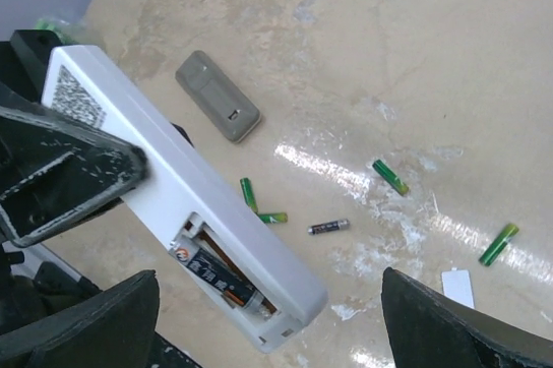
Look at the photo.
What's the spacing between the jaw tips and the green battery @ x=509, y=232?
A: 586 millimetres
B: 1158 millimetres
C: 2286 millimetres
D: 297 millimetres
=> D
